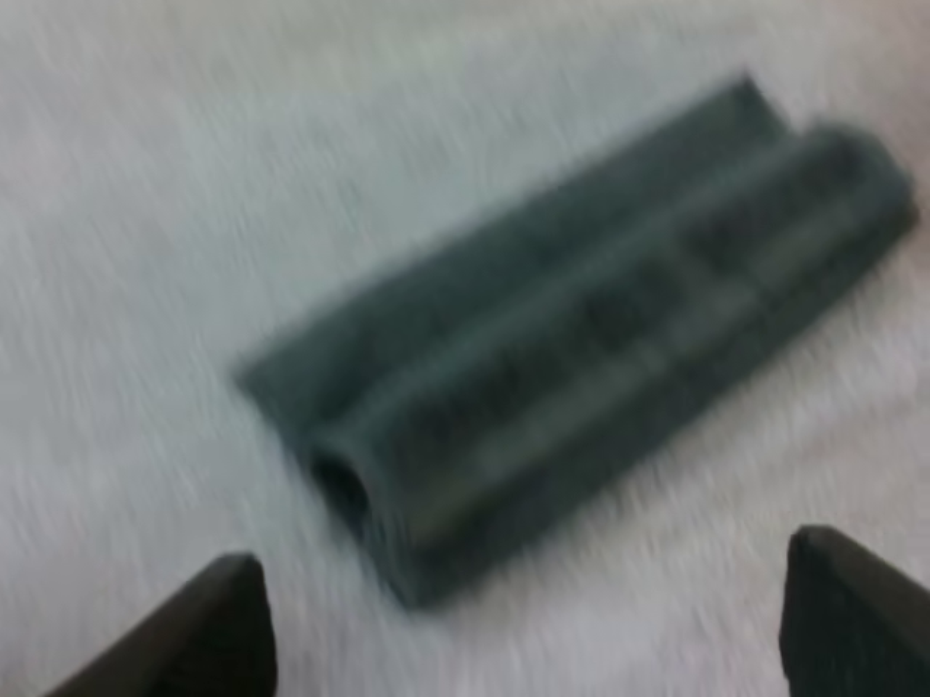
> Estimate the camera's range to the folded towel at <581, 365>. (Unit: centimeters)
36.1 centimeters.
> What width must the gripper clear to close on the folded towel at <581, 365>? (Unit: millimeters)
117 millimeters.
